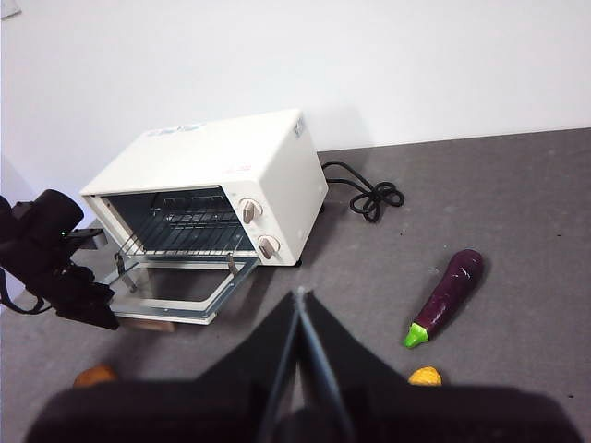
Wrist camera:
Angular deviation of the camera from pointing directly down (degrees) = 53
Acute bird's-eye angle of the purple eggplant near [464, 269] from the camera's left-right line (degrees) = 46
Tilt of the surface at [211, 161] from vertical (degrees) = 90
